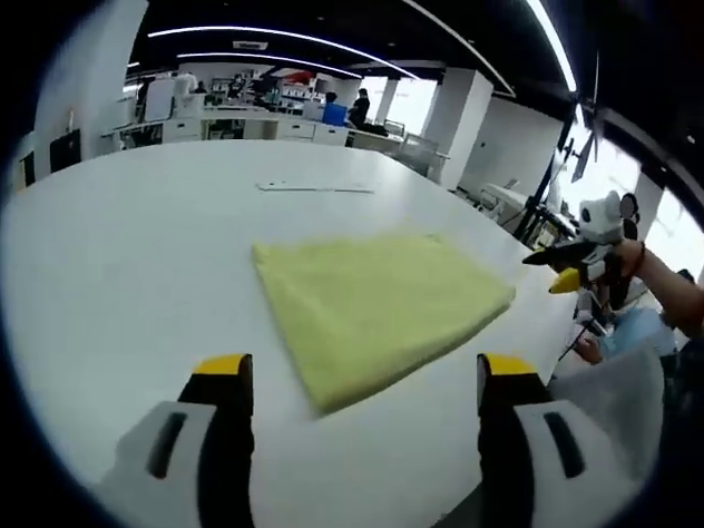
The z-distance from the camera to the folded yellow garment @ column 374, row 309 is 264 millimetres.
The distance from the camera to pixel column 438, row 79 minus the distance to pixel column 504, row 104 comes out to 514 millimetres.
Pixel column 203, row 175 appears at a camera distance of 466 millimetres.
The direct distance between pixel column 189, row 270 and the folded yellow garment @ column 374, row 309 works out to 231 millimetres.
From the lens, pixel column 396, row 460 is about 135 millimetres away.
